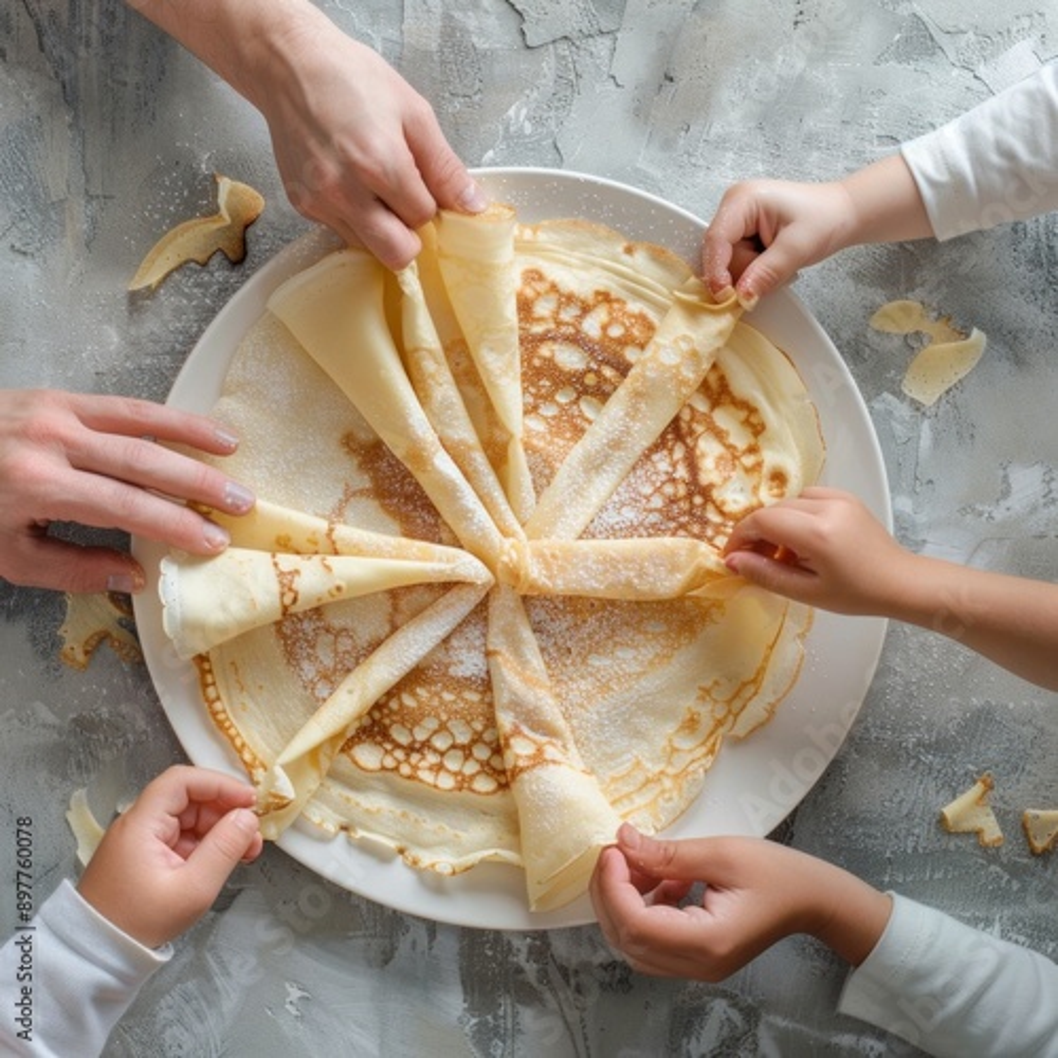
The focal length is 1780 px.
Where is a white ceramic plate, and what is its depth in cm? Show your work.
Pixel: (737, 767)
Opposite edges: (337, 881), (800, 303)
Size in pixels = √((800 - 337)² + (881 - 303)²) = 741 px
True size ≈ 32.4 cm
Distance from the camera = focal length · true size / size in pixels = 1780 · 32.4 / 741 = 77.8 cm
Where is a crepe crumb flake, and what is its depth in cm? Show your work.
Pixel: (204, 235)
Opposite edges: (130, 288), (261, 195)
Size in pixels = √((261 - 130)² + (288 - 195)²) = 161 px
True size ≈ 7.4 cm
Distance from the camera = focal length · true size / size in pixels = 1780 · 7.4 / 161 = 81.8 cm
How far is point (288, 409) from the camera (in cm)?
78.3
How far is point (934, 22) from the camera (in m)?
0.835
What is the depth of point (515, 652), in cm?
76.9
